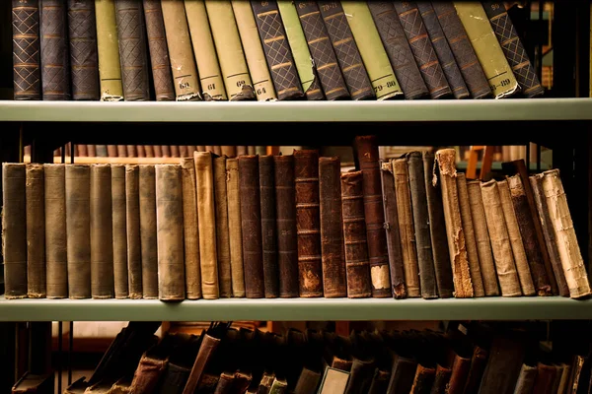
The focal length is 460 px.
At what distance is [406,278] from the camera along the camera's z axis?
925 millimetres

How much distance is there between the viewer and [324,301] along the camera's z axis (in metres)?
0.89

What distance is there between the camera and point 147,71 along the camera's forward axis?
0.94 meters

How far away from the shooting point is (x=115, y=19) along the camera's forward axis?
944 millimetres

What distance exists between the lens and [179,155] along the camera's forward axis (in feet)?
6.98

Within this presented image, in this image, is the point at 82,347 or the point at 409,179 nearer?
the point at 409,179

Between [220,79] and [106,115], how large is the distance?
0.78 feet

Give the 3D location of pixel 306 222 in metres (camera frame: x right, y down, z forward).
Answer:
(0.02, 0.05, 0.93)

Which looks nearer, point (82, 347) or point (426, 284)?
point (426, 284)

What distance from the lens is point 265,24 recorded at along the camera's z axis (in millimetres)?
940

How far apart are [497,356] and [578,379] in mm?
170

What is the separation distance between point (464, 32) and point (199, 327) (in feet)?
5.77

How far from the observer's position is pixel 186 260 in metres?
0.91

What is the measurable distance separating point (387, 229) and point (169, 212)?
436 millimetres

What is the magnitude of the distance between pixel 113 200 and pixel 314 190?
40 cm

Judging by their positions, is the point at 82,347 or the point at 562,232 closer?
the point at 562,232

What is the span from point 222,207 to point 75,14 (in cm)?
49

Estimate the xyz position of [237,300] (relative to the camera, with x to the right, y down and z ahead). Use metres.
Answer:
(-0.12, 0.21, 0.90)

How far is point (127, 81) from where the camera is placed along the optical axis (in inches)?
36.3

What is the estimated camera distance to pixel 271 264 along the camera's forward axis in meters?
0.93

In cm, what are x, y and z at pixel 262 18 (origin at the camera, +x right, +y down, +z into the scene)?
(-7, -37, 94)
